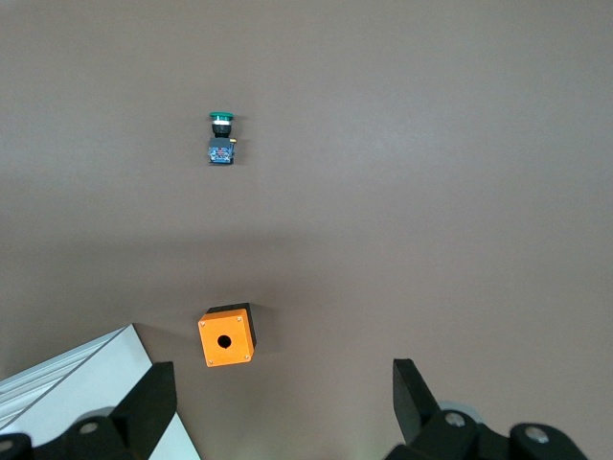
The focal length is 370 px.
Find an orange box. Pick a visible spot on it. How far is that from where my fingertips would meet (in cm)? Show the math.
Where the fingertips would meet: pixel (284, 366), depth ≈ 16.4 cm
Orange box: pixel (226, 326), depth ≈ 58.0 cm
Ahead = object depth − fingertip depth = 58.0 − 16.4 = 41.6 cm
Right of the fingertips ≈ -11.8 cm
Down from the fingertips ≈ 8.9 cm
Straight-line distance = √(ahead² + right² + down²) = √(41.6² + (-11.8)² + 8.9²) = 44.1 cm
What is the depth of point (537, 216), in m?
0.605
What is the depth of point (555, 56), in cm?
56.9
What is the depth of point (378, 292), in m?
0.630
